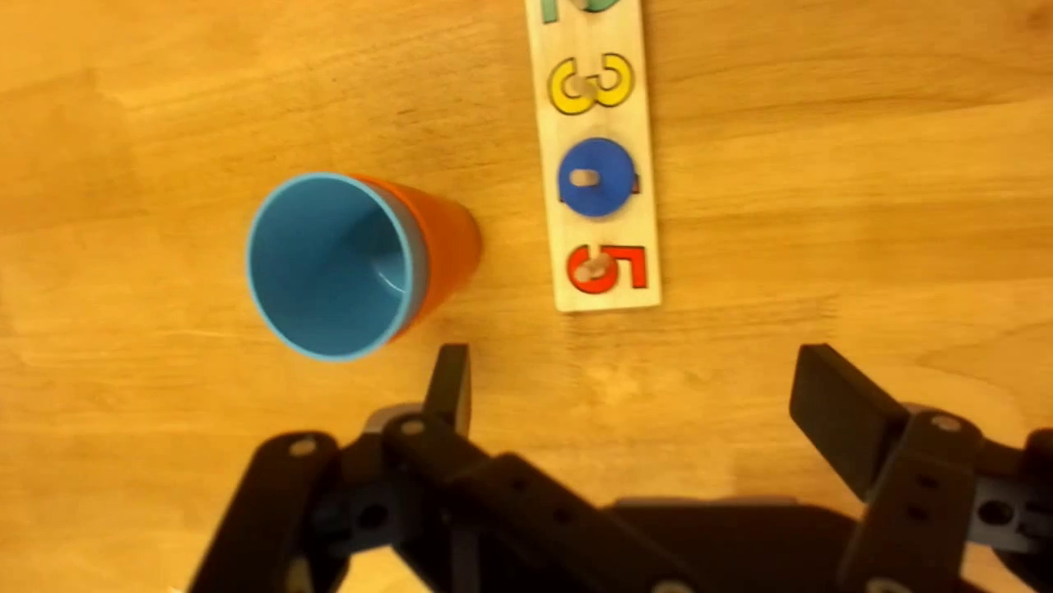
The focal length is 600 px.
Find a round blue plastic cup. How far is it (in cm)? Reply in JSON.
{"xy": [338, 252], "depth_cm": 30.6}
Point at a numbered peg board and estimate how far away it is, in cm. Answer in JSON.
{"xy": [586, 39], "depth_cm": 28.8}
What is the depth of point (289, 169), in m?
0.36
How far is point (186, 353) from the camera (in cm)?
41.1
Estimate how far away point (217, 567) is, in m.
0.08
